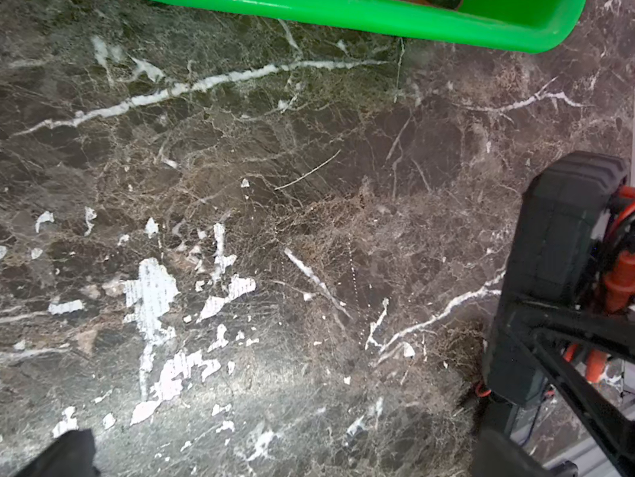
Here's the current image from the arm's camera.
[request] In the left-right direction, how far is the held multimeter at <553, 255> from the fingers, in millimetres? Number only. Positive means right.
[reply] 119
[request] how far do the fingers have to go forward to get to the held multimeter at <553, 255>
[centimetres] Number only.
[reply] 8.9
